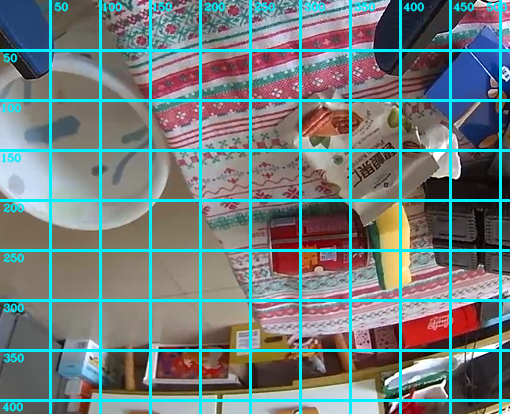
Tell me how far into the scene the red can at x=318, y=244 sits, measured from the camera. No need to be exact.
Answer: Around 312 mm.
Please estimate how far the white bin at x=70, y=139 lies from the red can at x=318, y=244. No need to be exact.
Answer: Around 325 mm.
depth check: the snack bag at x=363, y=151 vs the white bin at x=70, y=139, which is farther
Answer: The white bin.
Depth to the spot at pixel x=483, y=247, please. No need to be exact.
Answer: Around 311 mm.
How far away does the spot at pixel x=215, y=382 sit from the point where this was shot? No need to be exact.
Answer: Around 1179 mm.
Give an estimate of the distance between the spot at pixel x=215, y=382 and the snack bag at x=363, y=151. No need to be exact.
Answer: Around 1112 mm.
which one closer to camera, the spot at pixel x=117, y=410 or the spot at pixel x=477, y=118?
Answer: The spot at pixel x=477, y=118.
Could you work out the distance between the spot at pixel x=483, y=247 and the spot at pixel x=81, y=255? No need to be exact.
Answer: Around 914 mm.
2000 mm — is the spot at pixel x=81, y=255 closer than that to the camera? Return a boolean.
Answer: True
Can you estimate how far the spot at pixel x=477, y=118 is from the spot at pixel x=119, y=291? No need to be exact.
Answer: Around 1026 mm.
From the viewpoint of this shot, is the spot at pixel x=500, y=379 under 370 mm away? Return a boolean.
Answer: False
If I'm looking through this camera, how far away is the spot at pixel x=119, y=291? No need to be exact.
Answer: Around 1052 mm.
